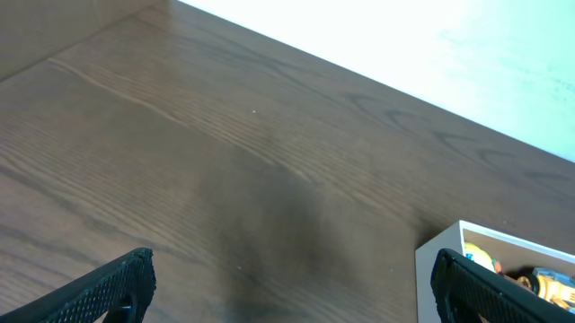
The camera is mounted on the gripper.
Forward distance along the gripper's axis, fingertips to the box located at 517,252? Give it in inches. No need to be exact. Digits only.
8
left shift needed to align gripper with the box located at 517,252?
no
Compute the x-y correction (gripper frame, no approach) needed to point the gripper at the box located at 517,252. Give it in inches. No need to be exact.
right: 11; down: 7
